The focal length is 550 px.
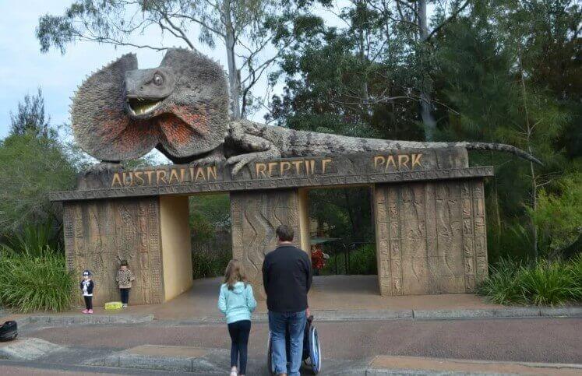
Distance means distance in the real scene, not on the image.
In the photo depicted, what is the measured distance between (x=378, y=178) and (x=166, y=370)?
15.6 feet

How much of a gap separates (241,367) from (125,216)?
18.1ft

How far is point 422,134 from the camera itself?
17.1m

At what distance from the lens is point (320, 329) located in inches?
286

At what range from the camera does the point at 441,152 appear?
9078 millimetres

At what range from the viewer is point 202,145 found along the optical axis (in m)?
9.91

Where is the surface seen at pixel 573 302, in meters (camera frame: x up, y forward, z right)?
(-1.64, 7.84, 4.06)

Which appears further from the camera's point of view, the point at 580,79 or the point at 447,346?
the point at 580,79

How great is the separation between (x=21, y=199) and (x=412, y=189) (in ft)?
28.1

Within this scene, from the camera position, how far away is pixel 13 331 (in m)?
7.13

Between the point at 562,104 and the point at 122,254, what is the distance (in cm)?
1077

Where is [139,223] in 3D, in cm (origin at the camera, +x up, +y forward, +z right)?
(-63, 984, -274)

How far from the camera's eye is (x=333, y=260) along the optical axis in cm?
1670

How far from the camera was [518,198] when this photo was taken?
12453 millimetres

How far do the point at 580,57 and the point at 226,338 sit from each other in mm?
12927

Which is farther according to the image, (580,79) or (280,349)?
(580,79)

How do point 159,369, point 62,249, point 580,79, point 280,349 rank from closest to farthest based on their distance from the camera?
1. point 280,349
2. point 159,369
3. point 62,249
4. point 580,79

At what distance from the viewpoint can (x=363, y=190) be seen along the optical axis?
18016mm

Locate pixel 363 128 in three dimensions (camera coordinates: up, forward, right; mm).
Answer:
(1832, 16906, 2242)

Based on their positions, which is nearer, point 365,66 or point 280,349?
point 280,349

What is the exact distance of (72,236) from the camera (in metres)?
10.0

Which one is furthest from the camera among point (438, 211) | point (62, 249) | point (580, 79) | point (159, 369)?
point (580, 79)

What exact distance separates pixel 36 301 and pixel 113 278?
51.8 inches
